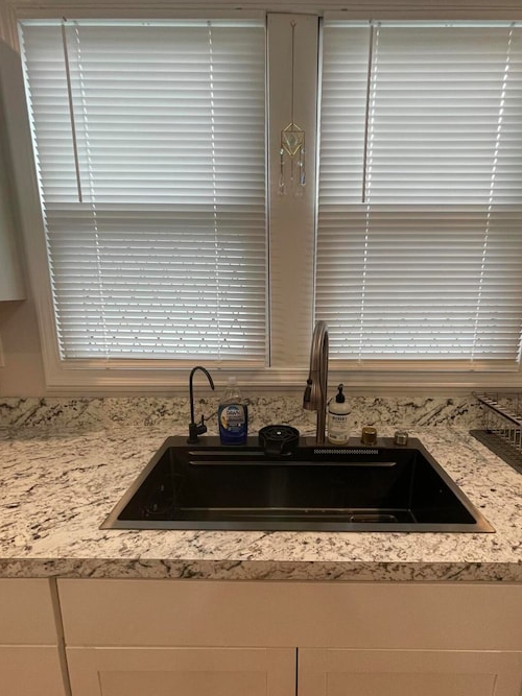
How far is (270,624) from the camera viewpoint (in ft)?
2.68

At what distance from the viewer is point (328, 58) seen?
1.27m

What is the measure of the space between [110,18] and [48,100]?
12.3 inches

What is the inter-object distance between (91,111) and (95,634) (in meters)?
1.47

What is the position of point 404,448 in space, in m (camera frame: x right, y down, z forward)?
(0.47, 0.33, 1.25)

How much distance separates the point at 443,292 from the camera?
1380 millimetres

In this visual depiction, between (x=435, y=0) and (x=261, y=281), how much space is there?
3.27 ft

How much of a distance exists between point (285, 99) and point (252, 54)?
17cm

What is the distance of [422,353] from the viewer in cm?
142

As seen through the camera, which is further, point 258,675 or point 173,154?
point 173,154

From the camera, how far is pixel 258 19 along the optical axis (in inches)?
49.6

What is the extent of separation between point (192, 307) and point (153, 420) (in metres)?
0.44

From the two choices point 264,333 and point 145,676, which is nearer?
point 145,676

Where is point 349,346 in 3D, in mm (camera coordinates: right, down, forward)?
(327, 0, 1432)

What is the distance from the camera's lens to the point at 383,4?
1.23m

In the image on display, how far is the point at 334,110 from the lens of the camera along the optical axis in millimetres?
1293

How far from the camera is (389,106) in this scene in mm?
1278

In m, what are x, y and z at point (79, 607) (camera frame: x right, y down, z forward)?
(-0.38, 0.55, 0.84)

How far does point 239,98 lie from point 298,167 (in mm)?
278

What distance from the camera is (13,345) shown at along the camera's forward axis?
1.51m

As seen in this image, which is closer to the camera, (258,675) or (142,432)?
(258,675)
